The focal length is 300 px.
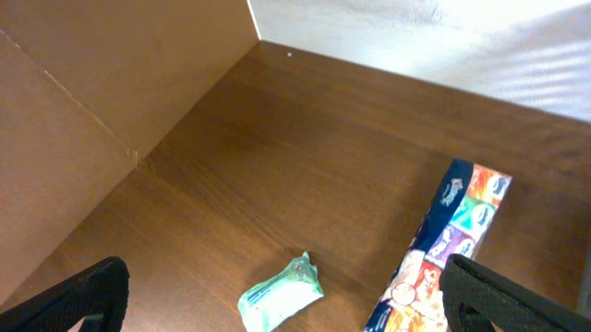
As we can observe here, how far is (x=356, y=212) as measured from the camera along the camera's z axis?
0.46 metres

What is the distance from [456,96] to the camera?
54.8 centimetres

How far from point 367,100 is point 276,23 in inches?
11.68

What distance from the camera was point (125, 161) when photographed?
584 millimetres

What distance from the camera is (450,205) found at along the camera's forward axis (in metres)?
0.38

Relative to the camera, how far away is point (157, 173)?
58.9 cm

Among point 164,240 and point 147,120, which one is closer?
point 164,240

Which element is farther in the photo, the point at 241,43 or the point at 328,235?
the point at 241,43

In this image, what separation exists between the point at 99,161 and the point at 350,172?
0.45 m

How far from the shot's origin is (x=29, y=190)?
18.19 inches

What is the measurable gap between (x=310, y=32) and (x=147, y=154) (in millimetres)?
437

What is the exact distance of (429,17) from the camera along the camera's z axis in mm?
484

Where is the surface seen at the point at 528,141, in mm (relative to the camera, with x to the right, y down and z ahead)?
(369, -40, 470)

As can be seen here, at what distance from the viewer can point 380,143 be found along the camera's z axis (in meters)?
0.52

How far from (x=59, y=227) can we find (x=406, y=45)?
0.71m

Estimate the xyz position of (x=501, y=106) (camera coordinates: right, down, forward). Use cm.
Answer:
(35.7, -10.5, 51.6)

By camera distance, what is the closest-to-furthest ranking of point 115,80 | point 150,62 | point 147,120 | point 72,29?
point 72,29 < point 115,80 < point 150,62 < point 147,120

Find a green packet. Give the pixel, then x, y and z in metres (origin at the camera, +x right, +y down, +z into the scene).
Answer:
[279,294], at (-0.021, 0.162, 0.378)
